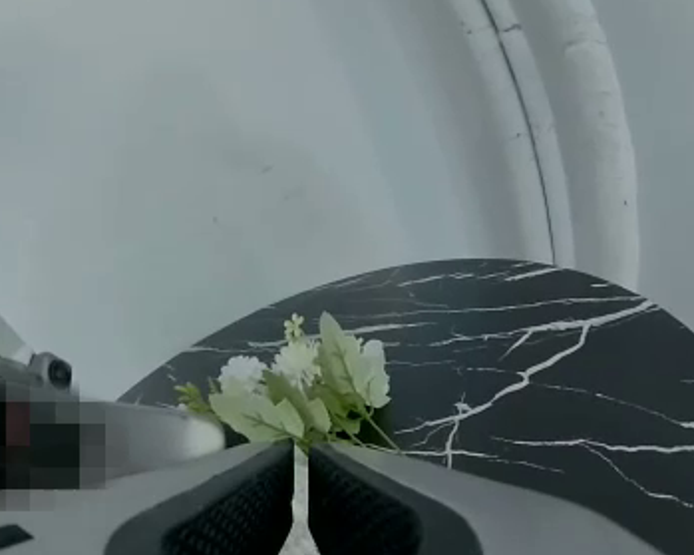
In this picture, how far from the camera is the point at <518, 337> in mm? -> 277 mm
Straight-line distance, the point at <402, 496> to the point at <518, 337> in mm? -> 262 mm
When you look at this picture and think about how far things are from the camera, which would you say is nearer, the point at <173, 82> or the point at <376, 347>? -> the point at <376, 347>
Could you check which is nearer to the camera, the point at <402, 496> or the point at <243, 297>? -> the point at <402, 496>
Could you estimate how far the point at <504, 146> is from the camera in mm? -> 583 mm
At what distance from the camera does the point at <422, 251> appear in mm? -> 831 mm
